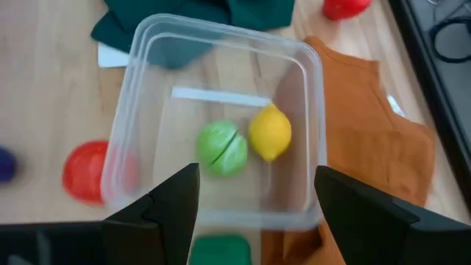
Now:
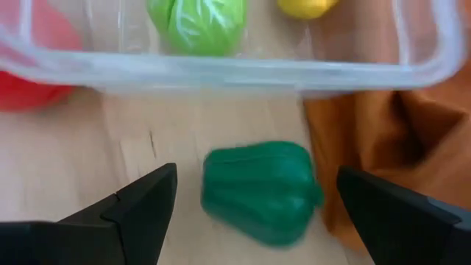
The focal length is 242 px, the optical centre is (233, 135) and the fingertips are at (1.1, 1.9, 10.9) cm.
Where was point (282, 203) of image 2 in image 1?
out of view
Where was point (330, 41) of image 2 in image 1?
[280, 179]
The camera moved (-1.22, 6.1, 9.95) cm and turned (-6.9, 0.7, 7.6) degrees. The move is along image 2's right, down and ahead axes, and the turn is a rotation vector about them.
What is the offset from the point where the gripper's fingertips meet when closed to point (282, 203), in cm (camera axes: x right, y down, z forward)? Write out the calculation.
In image 1: out of view, so can't triangulate
Estimated depth ≈ 9.7 cm
Right of the camera = (x - centre x) * depth / focal length = (282 - 233) * 9.7 / 242 = 2.0 cm
Down from the camera = (y - centre y) * depth / focal length = (203 - 135) * 9.7 / 242 = 2.7 cm
Offset = (right, down, depth) - fingertips = (2.0, 2.7, 9.7) - (1.1, 1.9, 10.9) = (0.9, 0.8, -1.2) cm
Would the fingertips close on that exact spot? yes
